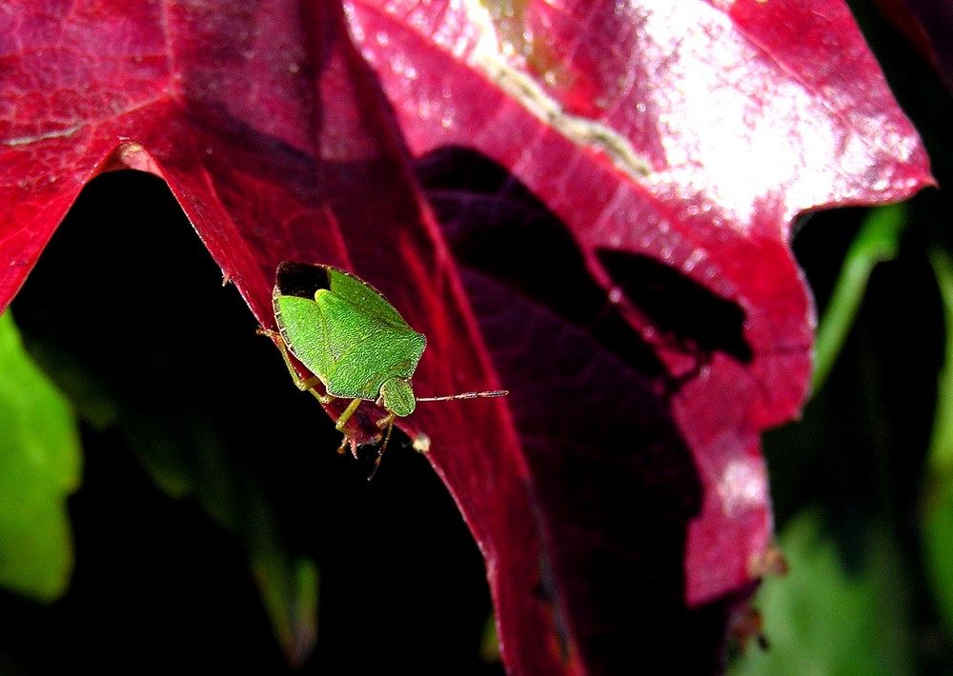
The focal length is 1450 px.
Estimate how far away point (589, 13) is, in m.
0.092
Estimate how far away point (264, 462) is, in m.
0.107
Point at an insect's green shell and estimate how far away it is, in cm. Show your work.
Location: (353, 340)
Endpoints: (276, 285), (414, 397)
Size in pixels = √((414 − 276)² + (397 − 285)²) = 178 px
Actual size ≈ 1.2 cm
Depth = focal length × actual size ÷ size in pixels = 1450 × 1.2 ÷ 178 = 9.8 cm
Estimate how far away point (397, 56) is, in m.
0.094
